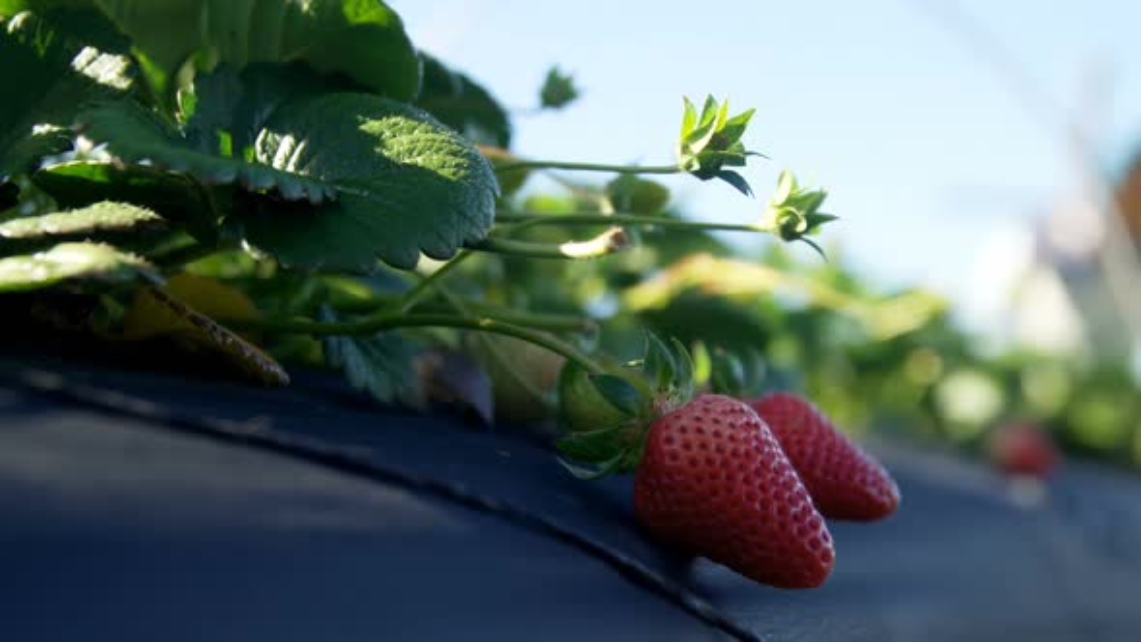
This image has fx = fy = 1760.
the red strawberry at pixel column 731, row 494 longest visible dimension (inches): 1.6
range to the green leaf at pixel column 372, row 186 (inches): 12.0
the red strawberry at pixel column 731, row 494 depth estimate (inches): 12.4
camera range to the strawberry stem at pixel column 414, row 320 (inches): 13.1
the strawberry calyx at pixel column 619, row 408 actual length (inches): 1.3
